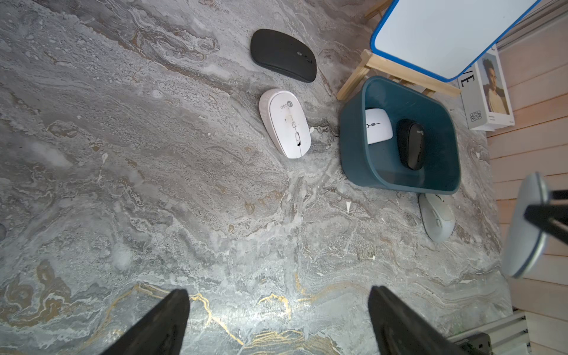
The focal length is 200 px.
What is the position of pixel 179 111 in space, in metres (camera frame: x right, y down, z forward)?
(-0.120, -0.078, 0.239)

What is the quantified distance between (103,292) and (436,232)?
19.96 inches

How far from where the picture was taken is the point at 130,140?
21.4 cm

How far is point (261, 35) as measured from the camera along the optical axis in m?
0.288

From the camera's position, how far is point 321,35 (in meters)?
0.356

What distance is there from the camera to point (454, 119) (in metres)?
0.509

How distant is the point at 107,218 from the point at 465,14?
48.0cm

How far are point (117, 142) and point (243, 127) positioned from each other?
0.138 meters

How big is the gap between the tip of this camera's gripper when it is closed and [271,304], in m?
0.181

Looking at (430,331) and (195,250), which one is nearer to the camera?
(430,331)

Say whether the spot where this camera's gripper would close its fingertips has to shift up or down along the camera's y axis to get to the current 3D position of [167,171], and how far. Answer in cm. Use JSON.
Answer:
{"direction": "up", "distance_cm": 6.0}

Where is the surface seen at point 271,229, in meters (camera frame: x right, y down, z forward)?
(-0.011, 0.061, 0.263)

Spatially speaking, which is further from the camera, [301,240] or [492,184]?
[492,184]

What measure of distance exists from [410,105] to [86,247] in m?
0.494

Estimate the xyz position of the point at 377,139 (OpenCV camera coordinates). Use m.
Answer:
(0.167, -0.065, 0.337)

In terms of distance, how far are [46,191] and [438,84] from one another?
20.57 inches

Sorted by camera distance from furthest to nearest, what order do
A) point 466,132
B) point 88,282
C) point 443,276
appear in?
point 466,132 > point 443,276 > point 88,282

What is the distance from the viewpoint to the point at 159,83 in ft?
0.771

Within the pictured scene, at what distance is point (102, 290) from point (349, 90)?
40.1 cm

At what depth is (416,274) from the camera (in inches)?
14.28

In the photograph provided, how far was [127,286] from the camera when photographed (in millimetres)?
195

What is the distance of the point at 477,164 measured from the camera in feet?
1.709

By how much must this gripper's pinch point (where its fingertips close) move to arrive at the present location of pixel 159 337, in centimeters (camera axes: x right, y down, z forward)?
(-4.1, 0.0, -2.7)

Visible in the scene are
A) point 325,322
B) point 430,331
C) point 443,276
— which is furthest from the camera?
point 443,276

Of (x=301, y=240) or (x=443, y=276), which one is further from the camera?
(x=443, y=276)

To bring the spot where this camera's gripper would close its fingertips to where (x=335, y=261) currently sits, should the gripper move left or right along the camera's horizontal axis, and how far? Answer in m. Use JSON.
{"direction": "right", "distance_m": 0.084}

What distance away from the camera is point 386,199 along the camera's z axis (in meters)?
0.359
